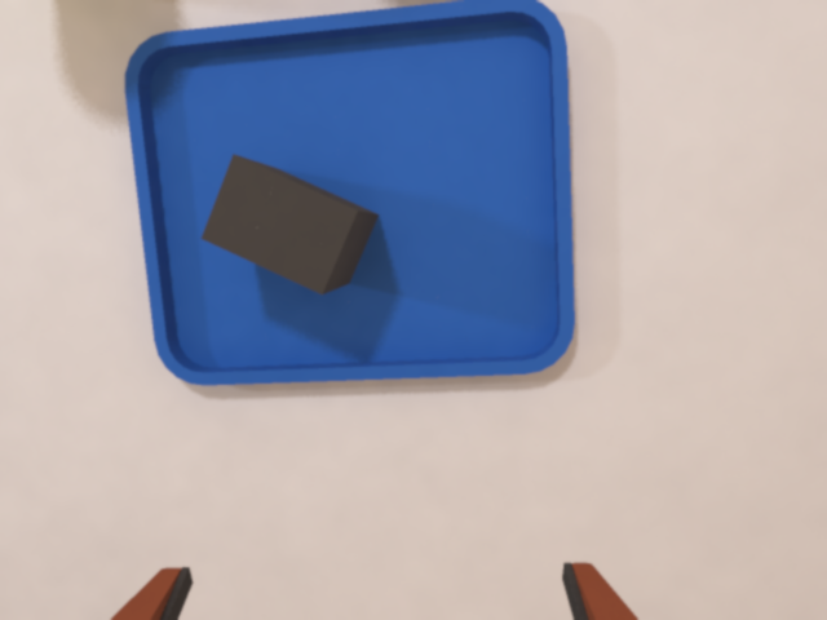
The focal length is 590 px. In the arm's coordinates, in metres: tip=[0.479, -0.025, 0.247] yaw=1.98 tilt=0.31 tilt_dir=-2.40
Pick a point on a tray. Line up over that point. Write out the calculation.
Tray: at (385, 144)
Where the gripper would land: (433, 376)
Gap right in the image ≈ -0.027 m
Gap up in the image ≈ 0.134 m
Image right, in the arm's axes = (cos(yaw), sin(yaw)) = (cos(1.98), sin(1.98)) = (-0.398, 0.917)
Image up, in the arm's axes = (-sin(yaw), cos(yaw)) = (-0.917, -0.398)
Move = gap right · image right + gap up · image up = -0.027 · (-0.398, 0.917) + 0.134 · (-0.917, -0.398) = (-0.112, -0.078) m
Goal = tip + move = (0.479, -0.025) + (-0.112, -0.078) = (0.367, -0.103) m
Distance to move = √((-0.112)² + (-0.078)²) = 0.136 m
Already lined up (within 0.02 m)? 0.136 ≥ 0.02, so no
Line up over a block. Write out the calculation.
Block: at (288, 225)
Where the gripper would land: (433, 376)
Gap right in the image ≈ -0.066 m
Gap up in the image ≈ 0.087 m
Image right, in the arm's axes = (cos(yaw), sin(yaw)) = (cos(1.98), sin(1.98)) = (-0.398, 0.917)
Image up, in the arm's axes = (-sin(yaw), cos(yaw)) = (-0.917, -0.398)
Move = gap right · image right + gap up · image up = -0.066 · (-0.398, 0.917) + 0.087 · (-0.917, -0.398) = (-0.054, -0.095) m
Goal = tip + move = (0.479, -0.025) + (-0.054, -0.095) = (0.425, -0.120) m
Distance to move = √((-0.054)² + (-0.095)²) = 0.109 m
Already lined up (within 0.02 m)? 0.109 ≥ 0.02, so no
